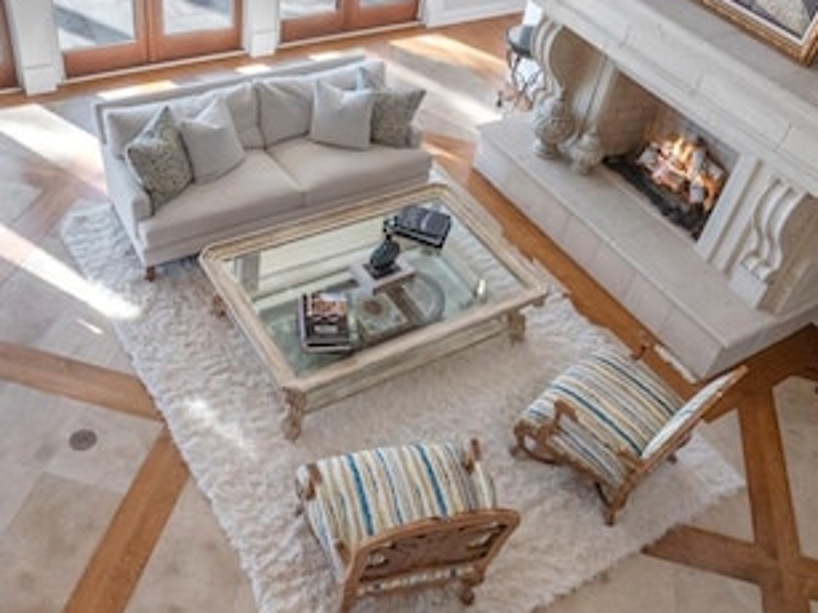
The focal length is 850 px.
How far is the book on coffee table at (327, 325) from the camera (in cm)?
388.5
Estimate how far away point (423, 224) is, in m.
4.41
